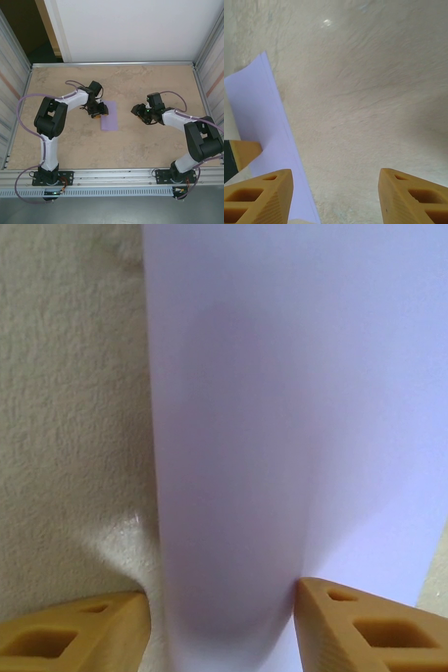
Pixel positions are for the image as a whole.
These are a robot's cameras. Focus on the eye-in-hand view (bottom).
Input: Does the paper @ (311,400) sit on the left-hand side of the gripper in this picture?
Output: no
